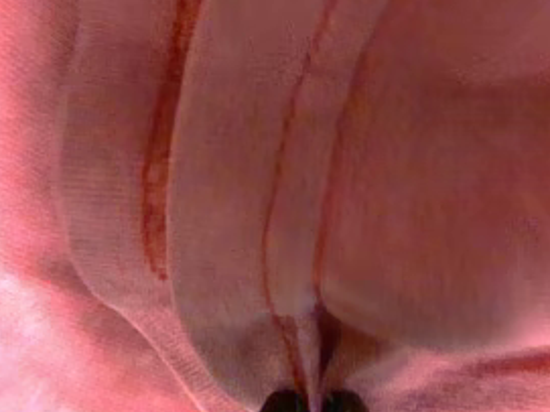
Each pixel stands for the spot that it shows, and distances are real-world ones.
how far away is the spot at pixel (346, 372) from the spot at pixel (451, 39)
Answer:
approx. 5.0 centimeters
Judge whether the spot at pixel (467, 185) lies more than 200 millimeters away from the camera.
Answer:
no
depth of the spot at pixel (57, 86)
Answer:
approx. 8.7 centimeters
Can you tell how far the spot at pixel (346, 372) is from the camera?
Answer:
approx. 9.8 centimeters
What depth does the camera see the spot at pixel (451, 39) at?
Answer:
approx. 8.1 centimeters
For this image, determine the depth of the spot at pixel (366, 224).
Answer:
approx. 8.9 centimeters
